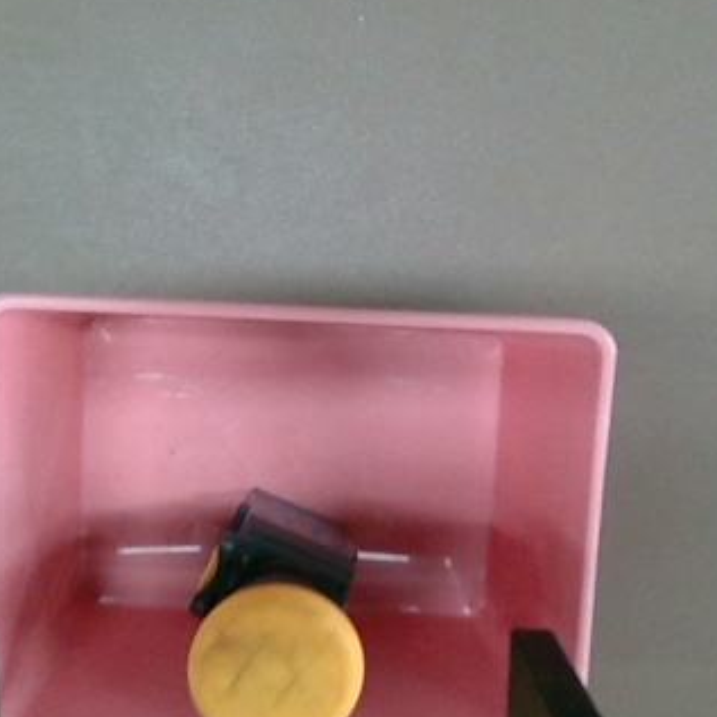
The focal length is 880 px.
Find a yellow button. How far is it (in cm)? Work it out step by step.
Pixel: (274, 661)
Endpoints: (188, 669), (363, 669)
Size in the image = 363 − 188 = 175 px
Physical size ≈ 3.9 cm
Distance from the camera = focal length × physical size / size in the image = 880 × 3.9 / 175 = 19.6 cm
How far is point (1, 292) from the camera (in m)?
0.263
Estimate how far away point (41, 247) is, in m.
0.262
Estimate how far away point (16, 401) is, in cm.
21.0
